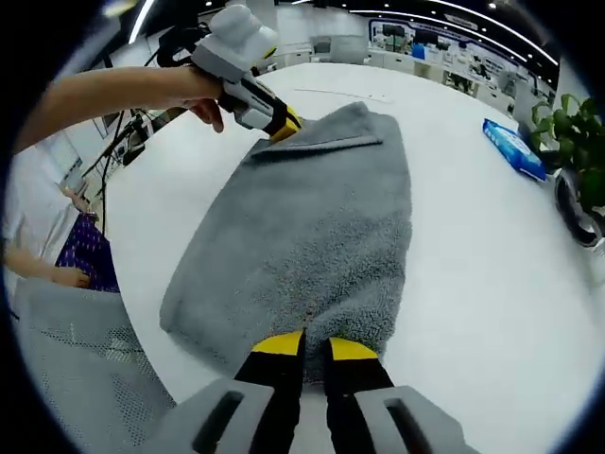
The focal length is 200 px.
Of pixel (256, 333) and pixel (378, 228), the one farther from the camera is pixel (378, 228).
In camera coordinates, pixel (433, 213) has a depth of 17.3 cm.
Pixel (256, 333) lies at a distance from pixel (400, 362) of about 10.1 cm.
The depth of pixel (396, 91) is 38.9 cm.
